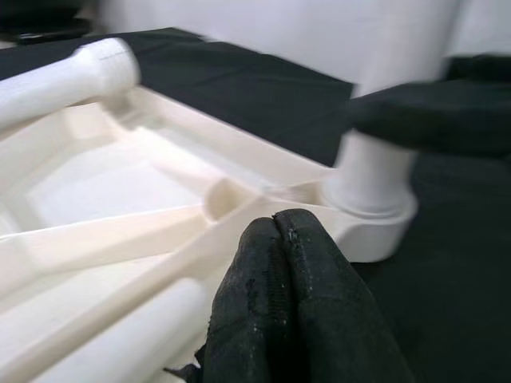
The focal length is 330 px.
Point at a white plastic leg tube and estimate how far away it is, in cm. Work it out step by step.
Pixel: (101, 68)
Opposite edges: (58, 62), (71, 104)
Size in pixels = sqrt((71 - 58)**2 + (104 - 62)**2) = 44 px
Physical size ~ 4.1 cm
Distance from the camera = focal length * physical size / size in pixels = 330 * 4.1 / 44 = 30.7 cm
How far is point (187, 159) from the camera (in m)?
0.26
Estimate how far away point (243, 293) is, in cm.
6.3
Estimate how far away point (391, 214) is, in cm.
18.6
